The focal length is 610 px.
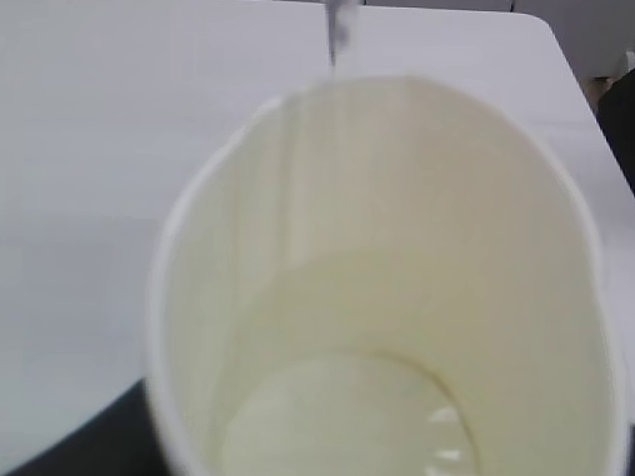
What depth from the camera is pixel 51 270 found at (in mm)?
324

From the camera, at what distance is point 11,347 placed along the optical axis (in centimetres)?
28.9

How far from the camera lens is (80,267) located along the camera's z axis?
0.326 meters

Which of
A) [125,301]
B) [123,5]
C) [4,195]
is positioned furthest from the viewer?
[123,5]

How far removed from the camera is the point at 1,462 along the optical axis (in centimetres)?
24.9

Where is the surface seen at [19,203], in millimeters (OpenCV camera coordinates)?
(-171, -20, 362)

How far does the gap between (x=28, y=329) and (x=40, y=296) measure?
20 mm

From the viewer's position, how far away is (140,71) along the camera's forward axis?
0.479 m

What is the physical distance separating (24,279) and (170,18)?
32.0cm

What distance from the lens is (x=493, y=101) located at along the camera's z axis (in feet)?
1.491

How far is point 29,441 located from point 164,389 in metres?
0.195

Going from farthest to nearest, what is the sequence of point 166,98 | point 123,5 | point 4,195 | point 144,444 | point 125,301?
point 123,5
point 166,98
point 4,195
point 125,301
point 144,444

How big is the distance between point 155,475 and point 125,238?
0.282 meters

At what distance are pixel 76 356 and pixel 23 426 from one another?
0.036 metres

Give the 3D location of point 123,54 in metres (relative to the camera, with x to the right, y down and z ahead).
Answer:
(-0.157, -0.149, 0.499)

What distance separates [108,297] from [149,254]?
0.109ft

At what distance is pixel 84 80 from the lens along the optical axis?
1.534 ft

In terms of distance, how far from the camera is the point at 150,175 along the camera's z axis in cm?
38.3

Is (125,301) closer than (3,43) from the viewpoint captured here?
Yes

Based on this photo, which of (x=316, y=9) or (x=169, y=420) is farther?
(x=316, y=9)

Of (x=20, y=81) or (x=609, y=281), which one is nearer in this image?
(x=609, y=281)

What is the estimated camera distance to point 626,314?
0.305 meters

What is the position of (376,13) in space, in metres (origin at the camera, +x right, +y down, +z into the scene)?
(0.056, -0.213, 0.573)
